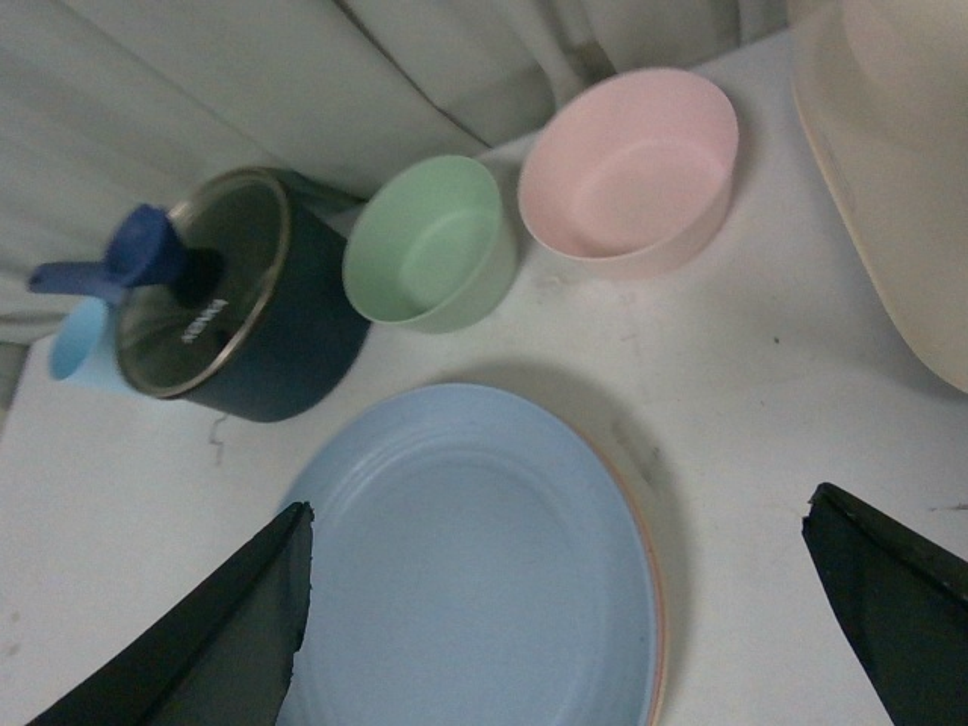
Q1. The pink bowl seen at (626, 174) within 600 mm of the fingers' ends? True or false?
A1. True

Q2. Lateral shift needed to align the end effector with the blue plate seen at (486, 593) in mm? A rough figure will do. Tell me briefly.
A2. Roughly 8 mm left.

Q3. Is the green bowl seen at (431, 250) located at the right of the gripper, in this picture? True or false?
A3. False

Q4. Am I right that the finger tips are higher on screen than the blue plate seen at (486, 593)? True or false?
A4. True.

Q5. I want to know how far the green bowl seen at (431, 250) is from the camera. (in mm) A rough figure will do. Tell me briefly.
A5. About 416 mm.

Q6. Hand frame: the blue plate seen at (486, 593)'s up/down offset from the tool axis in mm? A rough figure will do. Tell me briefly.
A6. 188 mm down.

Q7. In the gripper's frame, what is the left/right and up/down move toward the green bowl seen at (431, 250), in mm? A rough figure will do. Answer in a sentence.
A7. The gripper should go 46 mm left and 67 mm down.

